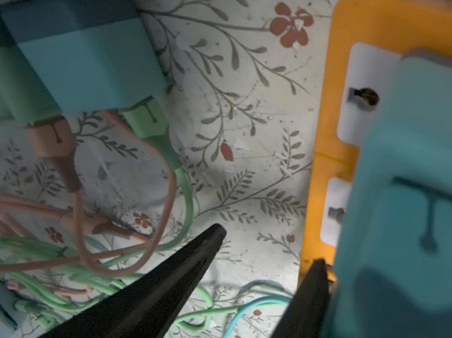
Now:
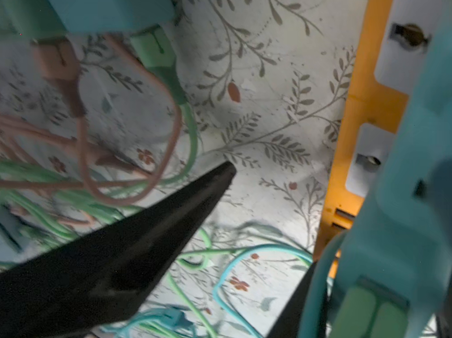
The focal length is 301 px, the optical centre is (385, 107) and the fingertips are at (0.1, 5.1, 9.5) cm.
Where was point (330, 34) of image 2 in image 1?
[315, 91]
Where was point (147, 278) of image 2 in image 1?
out of view
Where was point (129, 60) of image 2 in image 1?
[123, 129]
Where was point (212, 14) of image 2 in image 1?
[202, 81]
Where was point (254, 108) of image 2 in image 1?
[247, 166]
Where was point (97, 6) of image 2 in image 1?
[90, 87]
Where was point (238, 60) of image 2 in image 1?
[229, 122]
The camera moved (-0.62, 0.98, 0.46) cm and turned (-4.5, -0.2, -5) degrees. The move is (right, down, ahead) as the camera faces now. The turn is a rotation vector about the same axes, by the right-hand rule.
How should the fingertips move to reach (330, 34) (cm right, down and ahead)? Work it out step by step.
Match in image 1: (315, 91)
Lens distortion: small, but non-square pixels can throw off triangulation
Depth by eye ≈ 13.1 cm
Right of the camera ≈ -2.4 cm
Down from the camera ≈ -3.0 cm
Offset = (right, down, depth) − fingertips = (-2.4, -3.0, 13.1) − (0.1, 5.1, 9.5) = (-2.5, -8.1, 3.6) cm
Between the fingers? no
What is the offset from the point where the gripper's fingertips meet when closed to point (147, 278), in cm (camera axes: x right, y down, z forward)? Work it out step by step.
Match in image 1: out of view, so can't triangulate
Depth by eye ≈ 13.4 cm
Right of the camera ≈ -10.6 cm
Down from the camera ≈ 7.1 cm
Offset = (right, down, depth) − fingertips = (-10.6, 7.1, 13.4) − (0.1, 5.1, 9.5) = (-10.7, 2.0, 3.9) cm
Between the fingers? no
